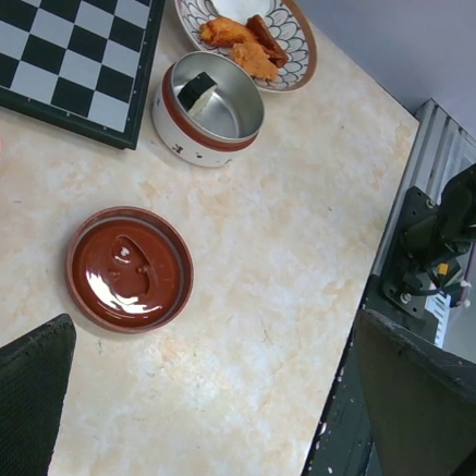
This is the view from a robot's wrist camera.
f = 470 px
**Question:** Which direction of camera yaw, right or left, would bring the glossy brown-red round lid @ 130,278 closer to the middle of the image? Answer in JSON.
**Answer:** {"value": "left"}

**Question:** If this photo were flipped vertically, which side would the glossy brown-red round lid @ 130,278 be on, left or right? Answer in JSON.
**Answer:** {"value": "left"}

